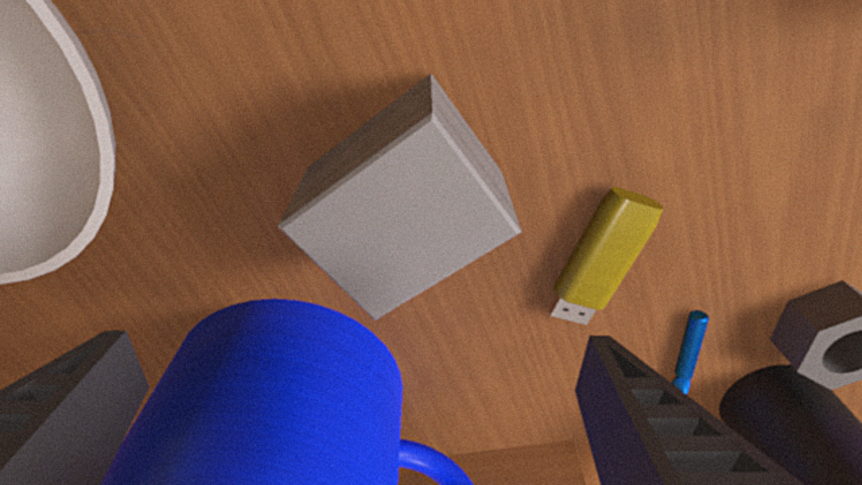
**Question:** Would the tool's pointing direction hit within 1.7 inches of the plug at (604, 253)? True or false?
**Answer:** False.

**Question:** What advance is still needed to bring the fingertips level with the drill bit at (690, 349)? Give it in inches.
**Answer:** To be level with the drill bit at (690, 349), the gripper must still advance 2.6 inches.

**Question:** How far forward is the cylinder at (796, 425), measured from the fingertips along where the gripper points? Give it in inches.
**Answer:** Moving straight along its axis, the tool tip reaches the level of the cylinder at (796, 425) after 1.8 inches.

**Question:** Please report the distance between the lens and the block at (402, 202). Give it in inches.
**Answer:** The camera is separated from the block at (402, 202) by 4.5 inches.

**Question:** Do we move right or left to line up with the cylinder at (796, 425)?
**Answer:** Relative to the gripper, the cylinder at (796, 425) is on the right.

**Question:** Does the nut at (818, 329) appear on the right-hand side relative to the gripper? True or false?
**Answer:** True.

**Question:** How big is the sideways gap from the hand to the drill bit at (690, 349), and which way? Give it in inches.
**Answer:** Relative to the jaws, the side-to-side position of the drill bit at (690, 349) is 4.3 inches right.

